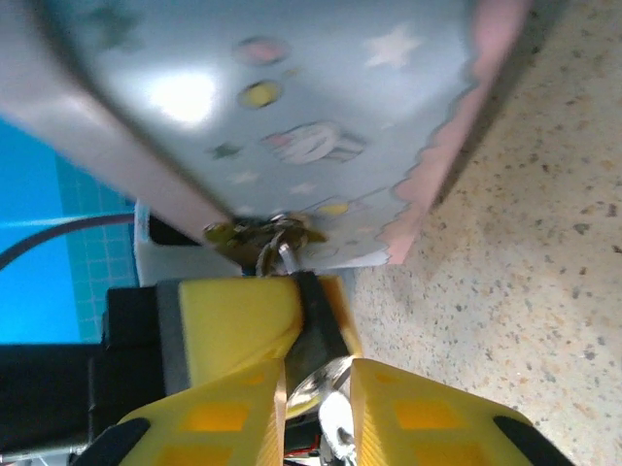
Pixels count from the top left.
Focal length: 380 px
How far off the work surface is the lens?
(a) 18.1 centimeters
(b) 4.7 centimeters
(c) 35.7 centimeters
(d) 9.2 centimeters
(d) 9.2 centimeters
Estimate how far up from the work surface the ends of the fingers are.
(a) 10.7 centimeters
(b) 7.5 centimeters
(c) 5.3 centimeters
(b) 7.5 centimeters
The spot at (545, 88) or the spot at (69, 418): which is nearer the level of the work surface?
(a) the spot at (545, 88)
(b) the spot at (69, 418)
(a) the spot at (545, 88)
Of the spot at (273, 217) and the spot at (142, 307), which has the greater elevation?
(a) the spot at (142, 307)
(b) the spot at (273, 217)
(a) the spot at (142, 307)
